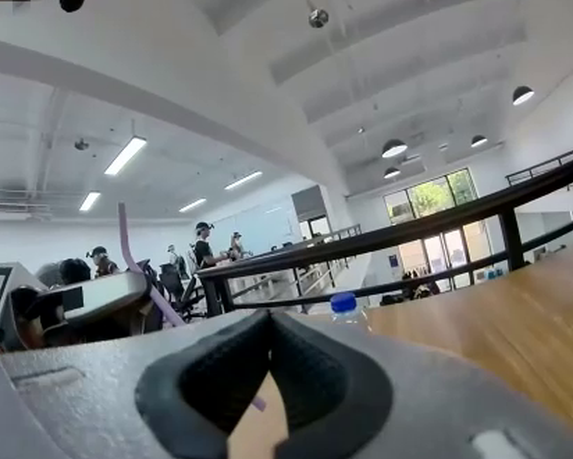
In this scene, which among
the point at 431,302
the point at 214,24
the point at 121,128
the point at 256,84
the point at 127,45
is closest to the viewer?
the point at 431,302

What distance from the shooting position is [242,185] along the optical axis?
248.80 inches

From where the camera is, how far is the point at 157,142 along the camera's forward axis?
3.597 metres

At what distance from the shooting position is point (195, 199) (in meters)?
6.334

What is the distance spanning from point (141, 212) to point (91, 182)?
174.3 centimetres

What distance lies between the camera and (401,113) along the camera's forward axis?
4.717 m

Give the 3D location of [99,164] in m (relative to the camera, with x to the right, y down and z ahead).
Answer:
(-4.123, -1.360, 3.480)

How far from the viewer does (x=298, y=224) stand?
582.7cm

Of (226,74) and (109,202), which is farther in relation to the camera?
(109,202)

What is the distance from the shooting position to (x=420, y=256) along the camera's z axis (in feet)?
22.910

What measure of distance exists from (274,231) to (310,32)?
15.249 ft

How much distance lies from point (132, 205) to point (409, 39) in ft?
25.576

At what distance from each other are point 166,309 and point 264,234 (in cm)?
576.3

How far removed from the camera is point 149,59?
40.50 inches

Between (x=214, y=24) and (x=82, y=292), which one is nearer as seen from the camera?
(x=82, y=292)

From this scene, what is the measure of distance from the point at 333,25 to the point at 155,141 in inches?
150.40

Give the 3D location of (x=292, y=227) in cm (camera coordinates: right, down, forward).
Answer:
(17.5, -5.4, 580.7)

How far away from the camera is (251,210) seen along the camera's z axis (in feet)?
19.879

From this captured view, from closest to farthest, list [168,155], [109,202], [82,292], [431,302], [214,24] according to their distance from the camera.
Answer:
[82,292] → [431,302] → [214,24] → [168,155] → [109,202]

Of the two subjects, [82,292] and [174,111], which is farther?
[174,111]

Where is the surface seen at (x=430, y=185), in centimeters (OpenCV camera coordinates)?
(474.4, -133.2, 620.8)

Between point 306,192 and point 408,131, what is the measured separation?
3674 mm

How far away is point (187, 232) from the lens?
6613 mm
